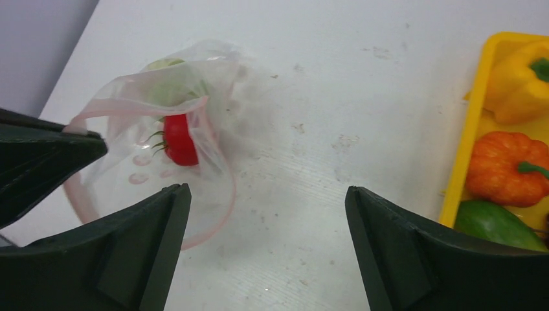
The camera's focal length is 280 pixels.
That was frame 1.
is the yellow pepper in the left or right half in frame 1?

right

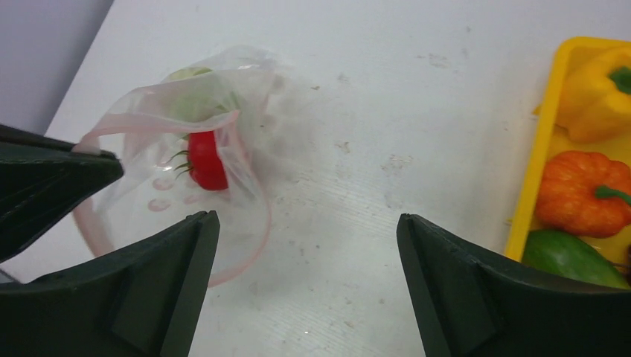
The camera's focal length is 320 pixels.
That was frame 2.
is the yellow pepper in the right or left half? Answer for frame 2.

right

